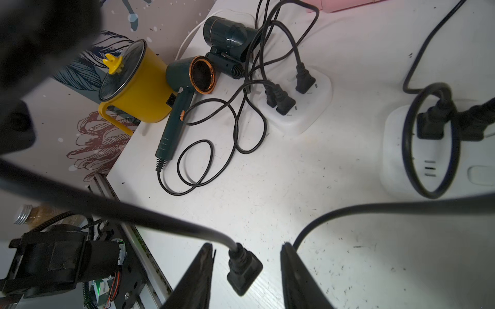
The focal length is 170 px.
From the lens, the green blow dryer at pixel <191, 76> is about 0.375 meters away.
To bring the jaws onto the white power strip at pixel <434, 164> vertically in the wrist view, the gripper should travel 0.004 meters up.
Aligning the TCP with the green blow dryer at pixel <191, 76> requires a shift to the left.
In the wrist camera image, the vertical offset of the green blow dryer at pixel <191, 76> from the gripper's pointing line is 0.058 meters up.
Only counting the approach direction, the white power strip at pixel <434, 164> is forward of the fingertip plane by 0.083 meters.
Using the gripper's own axes, the move from the fingertips to the yellow pot at pixel <136, 89> is 0.250 meters left, 0.032 meters up and 0.345 meters forward.
